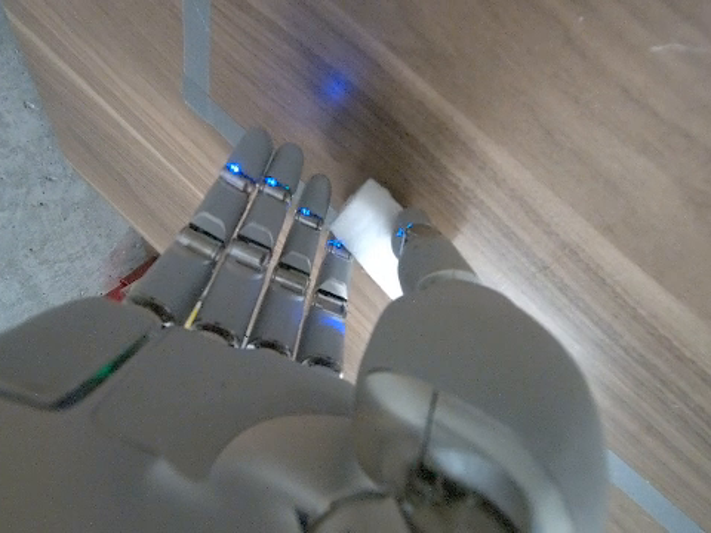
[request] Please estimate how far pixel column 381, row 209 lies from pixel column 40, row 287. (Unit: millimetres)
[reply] 649
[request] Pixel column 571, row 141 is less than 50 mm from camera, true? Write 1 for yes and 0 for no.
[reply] 0
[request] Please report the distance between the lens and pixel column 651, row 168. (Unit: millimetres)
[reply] 113
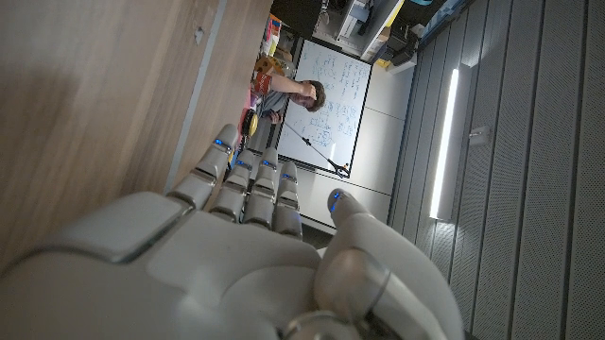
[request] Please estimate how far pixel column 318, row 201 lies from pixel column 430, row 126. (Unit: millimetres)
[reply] 1383
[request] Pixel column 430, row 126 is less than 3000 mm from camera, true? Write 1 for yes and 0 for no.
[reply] 1
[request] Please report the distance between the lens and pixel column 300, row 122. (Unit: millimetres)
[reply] 2118
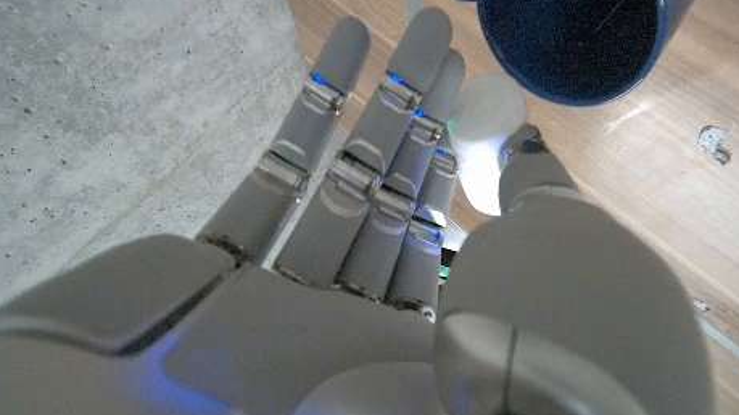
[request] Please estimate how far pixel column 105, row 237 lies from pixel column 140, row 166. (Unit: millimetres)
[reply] 115
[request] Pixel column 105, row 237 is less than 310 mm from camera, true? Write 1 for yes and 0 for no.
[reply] 0
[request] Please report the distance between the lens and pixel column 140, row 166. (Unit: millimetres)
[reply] 534
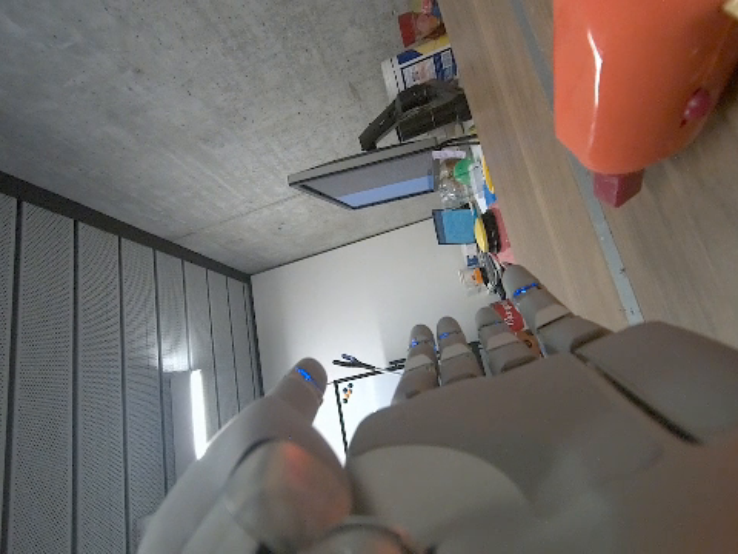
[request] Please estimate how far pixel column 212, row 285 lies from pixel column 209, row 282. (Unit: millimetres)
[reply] 29
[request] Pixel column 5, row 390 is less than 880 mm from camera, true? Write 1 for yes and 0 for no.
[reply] 0
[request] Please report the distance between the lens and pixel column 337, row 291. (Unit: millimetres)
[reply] 2474
